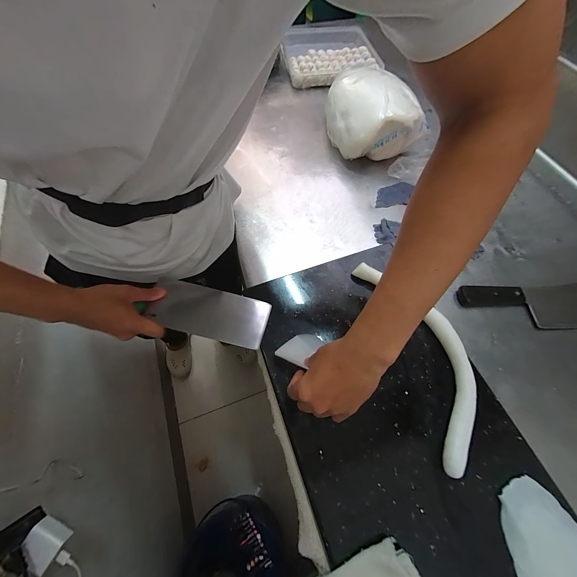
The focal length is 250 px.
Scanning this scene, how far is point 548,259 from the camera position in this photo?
54.0 centimetres

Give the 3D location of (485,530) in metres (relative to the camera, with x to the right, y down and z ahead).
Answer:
(0.252, 0.309, 0.317)

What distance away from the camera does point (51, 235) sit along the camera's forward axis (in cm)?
39.5

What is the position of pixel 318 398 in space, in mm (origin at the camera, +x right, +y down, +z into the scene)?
(34, 124, 281)

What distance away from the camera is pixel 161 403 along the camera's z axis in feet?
3.409

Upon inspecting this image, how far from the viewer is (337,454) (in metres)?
0.351

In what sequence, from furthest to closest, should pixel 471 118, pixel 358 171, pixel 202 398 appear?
pixel 202 398
pixel 358 171
pixel 471 118

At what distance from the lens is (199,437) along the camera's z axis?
1129 millimetres

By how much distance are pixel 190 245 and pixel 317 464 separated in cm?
38.9

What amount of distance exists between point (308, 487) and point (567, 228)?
764 mm

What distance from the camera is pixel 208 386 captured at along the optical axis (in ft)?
4.011

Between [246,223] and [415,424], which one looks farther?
[246,223]

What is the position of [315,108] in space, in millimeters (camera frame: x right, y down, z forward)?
(88, -598, 828)

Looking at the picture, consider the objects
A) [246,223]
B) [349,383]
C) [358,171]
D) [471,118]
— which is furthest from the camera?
[358,171]

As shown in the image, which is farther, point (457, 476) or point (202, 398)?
point (202, 398)

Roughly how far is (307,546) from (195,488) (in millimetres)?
949

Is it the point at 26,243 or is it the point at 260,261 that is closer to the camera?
the point at 260,261

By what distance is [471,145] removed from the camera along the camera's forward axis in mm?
193

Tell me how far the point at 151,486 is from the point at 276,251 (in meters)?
0.882

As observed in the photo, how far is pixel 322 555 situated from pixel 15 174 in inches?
23.45

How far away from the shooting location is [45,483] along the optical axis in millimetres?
462

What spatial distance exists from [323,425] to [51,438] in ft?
1.829

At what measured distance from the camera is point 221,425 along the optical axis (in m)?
1.173
